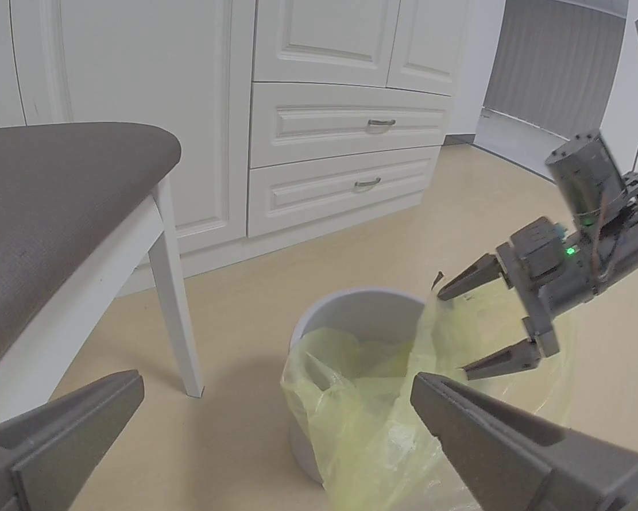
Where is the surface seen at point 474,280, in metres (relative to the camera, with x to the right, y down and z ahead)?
(0.166, 0.028, 0.304)

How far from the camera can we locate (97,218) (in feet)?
0.410

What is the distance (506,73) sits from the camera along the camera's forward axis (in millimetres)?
4806

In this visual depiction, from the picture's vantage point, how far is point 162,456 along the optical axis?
372 millimetres

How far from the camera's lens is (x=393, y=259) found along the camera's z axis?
34.63 inches

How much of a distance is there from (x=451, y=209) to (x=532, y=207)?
2.056ft

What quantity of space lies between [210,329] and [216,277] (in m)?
0.160

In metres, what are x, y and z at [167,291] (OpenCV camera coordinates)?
(-0.166, 0.042, 0.303)

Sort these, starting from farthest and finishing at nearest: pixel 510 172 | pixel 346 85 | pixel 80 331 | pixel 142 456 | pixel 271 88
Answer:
pixel 510 172 > pixel 346 85 > pixel 271 88 > pixel 142 456 > pixel 80 331

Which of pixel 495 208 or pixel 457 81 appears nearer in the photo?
pixel 457 81

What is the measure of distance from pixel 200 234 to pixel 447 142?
7.047ft

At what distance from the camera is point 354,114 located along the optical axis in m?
0.698

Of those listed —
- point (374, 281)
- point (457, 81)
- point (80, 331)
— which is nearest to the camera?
point (80, 331)

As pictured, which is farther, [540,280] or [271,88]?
[271,88]

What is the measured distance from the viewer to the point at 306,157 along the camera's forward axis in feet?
2.250

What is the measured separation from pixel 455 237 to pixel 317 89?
2.374ft

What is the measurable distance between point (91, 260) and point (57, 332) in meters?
0.053

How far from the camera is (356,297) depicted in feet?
1.306

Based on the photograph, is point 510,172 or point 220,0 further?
point 510,172

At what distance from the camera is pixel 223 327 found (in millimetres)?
593

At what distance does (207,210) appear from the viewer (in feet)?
1.967

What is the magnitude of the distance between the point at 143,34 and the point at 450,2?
86.5 centimetres

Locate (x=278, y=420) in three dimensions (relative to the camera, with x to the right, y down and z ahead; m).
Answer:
(-0.062, 0.277, 0.463)
